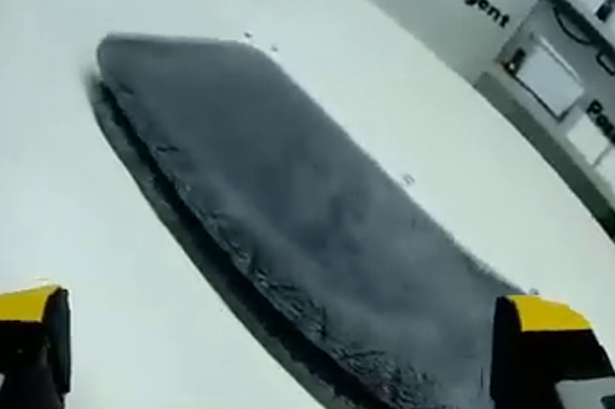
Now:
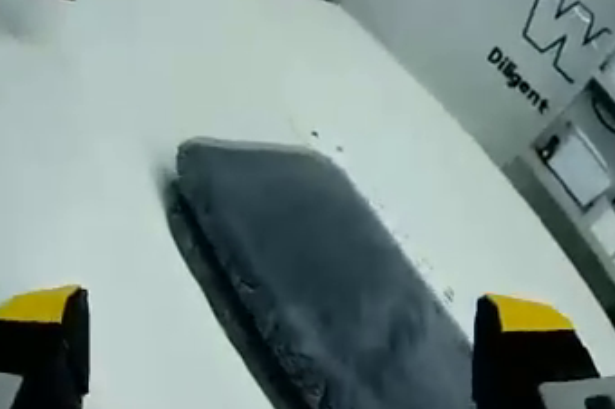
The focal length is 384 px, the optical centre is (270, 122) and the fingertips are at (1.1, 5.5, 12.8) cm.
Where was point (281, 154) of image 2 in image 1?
[205, 45]
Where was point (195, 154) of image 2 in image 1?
[113, 46]
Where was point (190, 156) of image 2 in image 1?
[109, 48]
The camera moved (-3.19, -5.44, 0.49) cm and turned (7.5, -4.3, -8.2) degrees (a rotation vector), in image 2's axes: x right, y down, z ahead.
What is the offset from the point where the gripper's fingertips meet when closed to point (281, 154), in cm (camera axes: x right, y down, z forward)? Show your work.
Same point in image 1: (205, 45)
Lens distortion: small
Corrected for the turn = (205, 45) rotated by (-7.5, 4.3, 8.2) degrees = (243, 90)
Disparity in y = 90 − 154 = -64 px
Pixels from centre = 90 − 122 = -32 px
Depth = (focal length × move down − pixels from centre × move ahead) / disparity = (384 × (-5.44) − (-32) × 0.49) / (-64) = (-2088.96 − (-15.68)) / (-64) = -2073.28 / (-64) = 32.4 cm
Right of the camera = (x − centre x) × depth / focal length = (281 − 270) × 32.4 / 384 = 0.9 cm
Down from the camera = (y − centre y) × depth / focal length = (154 − 122) × 32.4 / 384 = 2.7 cm
Offset = (right, down, depth) − fingertips = (0.9, 2.7, 32.4) − (1.1, 5.5, 12.8) = (-0.2, -2.8, 19.6) cm
Is that point where the fingertips would close? no
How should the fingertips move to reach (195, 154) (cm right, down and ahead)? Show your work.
Same point in image 1: (113, 46)
Lens distortion: too large to triangulate
Depth by eye ≈ 25.6 cm
Right of the camera = (x − centre x) × depth / focal length = (195 − 270) × 25.6 / 384 = -5.0 cm
Down from the camera = (y − centre y) × depth / focal length = (154 − 122) × 25.6 / 384 = 2.1 cm
Offset = (right, down, depth) − fingertips = (-5.0, 2.1, 25.6) − (1.1, 5.5, 12.8) = (-6.1, -3.4, 12.8) cm
Is that point where the fingertips would close? no
